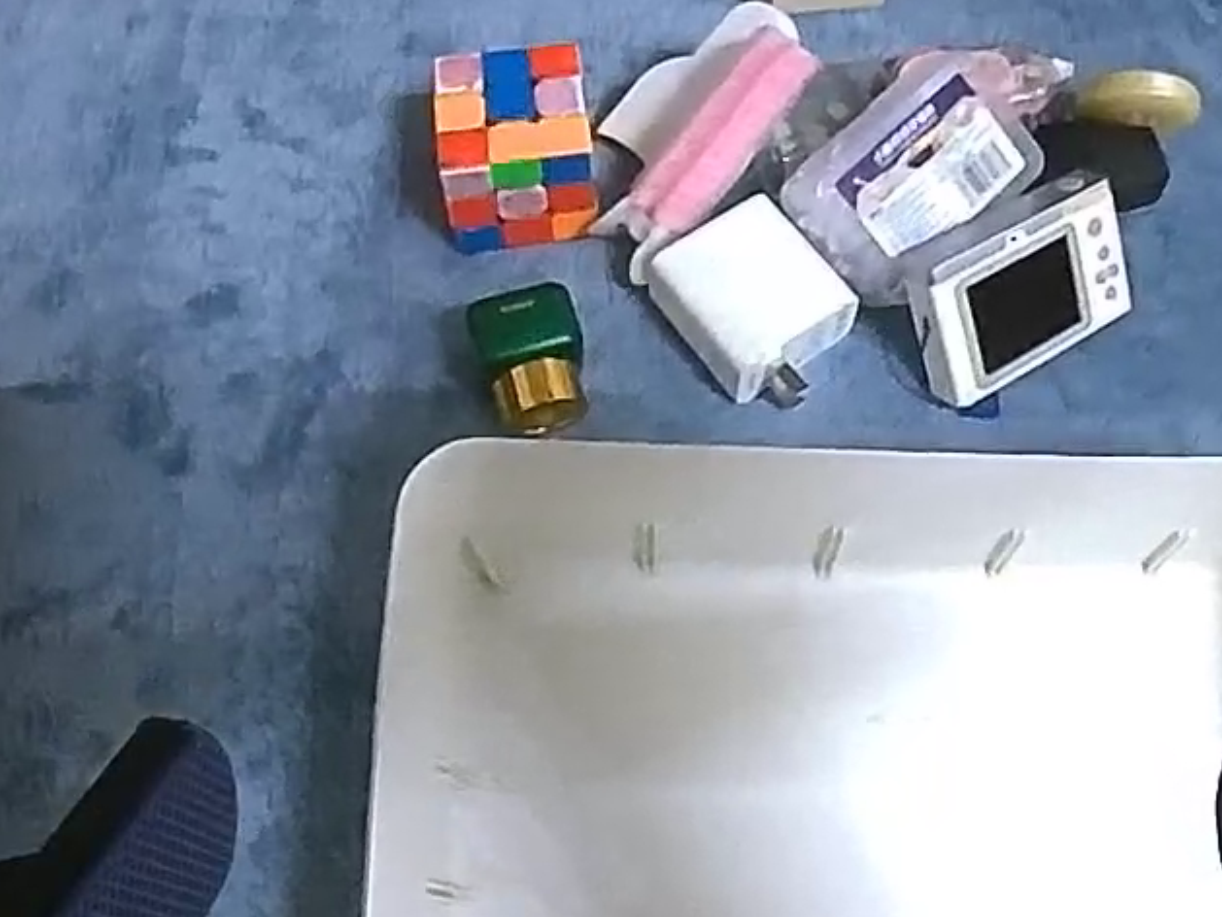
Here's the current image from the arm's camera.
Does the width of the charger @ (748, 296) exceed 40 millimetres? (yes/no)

yes

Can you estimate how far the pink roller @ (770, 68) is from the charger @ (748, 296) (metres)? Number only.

0.079

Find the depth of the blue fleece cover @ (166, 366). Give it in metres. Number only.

0.419

